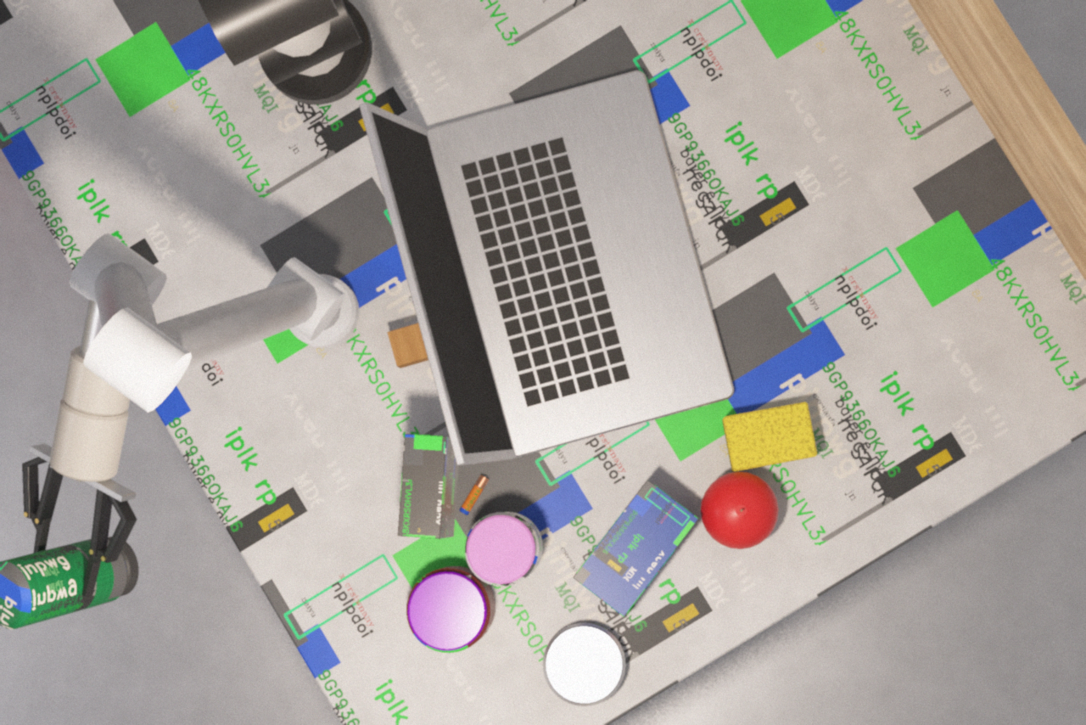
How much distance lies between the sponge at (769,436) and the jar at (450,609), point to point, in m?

0.37

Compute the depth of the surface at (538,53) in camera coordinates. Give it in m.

2.38

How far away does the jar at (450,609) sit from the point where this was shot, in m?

2.24

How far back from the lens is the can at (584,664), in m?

2.30

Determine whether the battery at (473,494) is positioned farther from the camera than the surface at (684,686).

No.

